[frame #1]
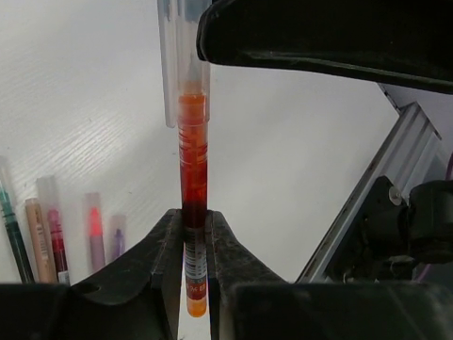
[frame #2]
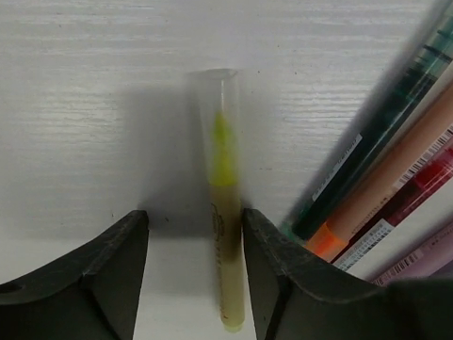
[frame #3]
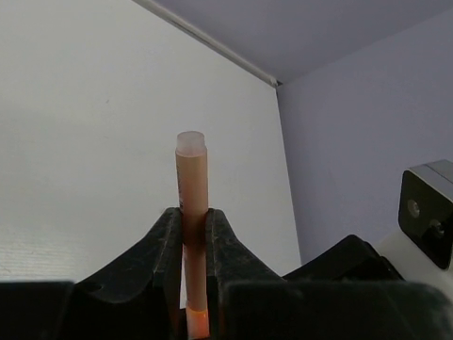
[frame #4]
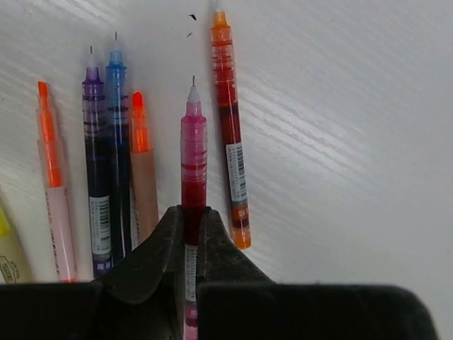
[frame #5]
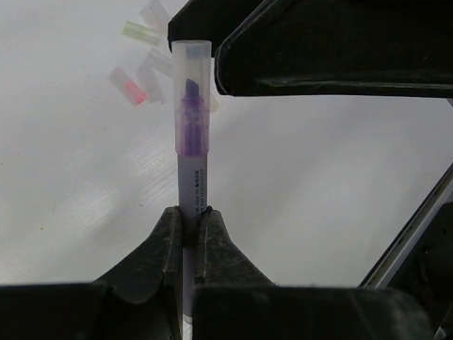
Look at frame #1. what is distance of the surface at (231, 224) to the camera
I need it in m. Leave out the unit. 0.408
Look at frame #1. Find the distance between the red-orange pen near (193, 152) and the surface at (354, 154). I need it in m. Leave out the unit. 0.476
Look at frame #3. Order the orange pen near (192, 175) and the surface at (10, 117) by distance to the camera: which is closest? orange pen near (192, 175)
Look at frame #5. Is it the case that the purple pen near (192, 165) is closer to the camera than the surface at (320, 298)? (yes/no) No.
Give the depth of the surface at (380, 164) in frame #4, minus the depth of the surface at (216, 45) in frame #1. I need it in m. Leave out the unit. 0.111
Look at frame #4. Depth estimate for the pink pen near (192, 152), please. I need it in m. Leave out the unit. 0.141
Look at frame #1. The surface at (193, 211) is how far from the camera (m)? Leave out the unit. 0.134
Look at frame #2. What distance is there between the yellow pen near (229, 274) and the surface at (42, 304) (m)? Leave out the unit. 0.106
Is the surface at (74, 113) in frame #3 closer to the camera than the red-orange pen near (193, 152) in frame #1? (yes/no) No.
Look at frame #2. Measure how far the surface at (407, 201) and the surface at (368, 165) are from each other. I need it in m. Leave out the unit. 0.023
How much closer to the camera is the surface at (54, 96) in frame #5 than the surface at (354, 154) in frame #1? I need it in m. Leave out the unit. 0.229
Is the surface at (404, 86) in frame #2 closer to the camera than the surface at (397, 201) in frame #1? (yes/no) Yes.
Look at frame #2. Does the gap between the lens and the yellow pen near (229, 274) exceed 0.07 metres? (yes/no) Yes.
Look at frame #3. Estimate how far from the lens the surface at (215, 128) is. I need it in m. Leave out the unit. 0.642
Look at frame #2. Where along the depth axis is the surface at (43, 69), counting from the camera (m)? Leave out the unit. 0.119
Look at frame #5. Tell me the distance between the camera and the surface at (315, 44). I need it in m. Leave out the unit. 0.096
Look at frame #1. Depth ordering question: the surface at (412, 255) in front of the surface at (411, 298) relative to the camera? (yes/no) No.
